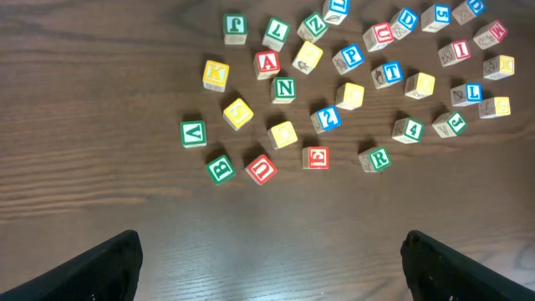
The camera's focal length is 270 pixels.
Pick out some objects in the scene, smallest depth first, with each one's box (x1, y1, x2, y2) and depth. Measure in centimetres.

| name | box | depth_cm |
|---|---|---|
| green letter cube | [181, 120, 206, 148] | 34.8 |
| green letter cube | [206, 155, 236, 186] | 35.2 |
| yellow letter cube | [203, 60, 229, 92] | 36.0 |
| red letter cube | [246, 155, 278, 185] | 36.2 |
| yellow letter cube | [223, 98, 253, 130] | 36.2 |
| green letter cube | [223, 14, 247, 45] | 37.0 |
| yellow letter cube | [268, 121, 298, 150] | 37.2 |
| red letter cube | [253, 50, 281, 80] | 37.4 |
| green letter cube | [271, 77, 297, 104] | 37.6 |
| red letter cube | [303, 146, 329, 169] | 37.8 |
| green letter cube | [262, 18, 290, 52] | 38.1 |
| yellow letter cube | [293, 41, 323, 74] | 38.8 |
| green letter cube | [298, 13, 329, 43] | 39.2 |
| yellow letter cube | [335, 83, 364, 110] | 39.5 |
| green letter cube | [359, 147, 391, 172] | 39.5 |
| yellow letter cube | [405, 72, 436, 99] | 42.1 |
| green letter cube | [432, 112, 466, 138] | 42.5 |
| yellow letter cube | [478, 97, 511, 119] | 44.6 |
| yellow letter cube | [483, 55, 515, 80] | 45.4 |

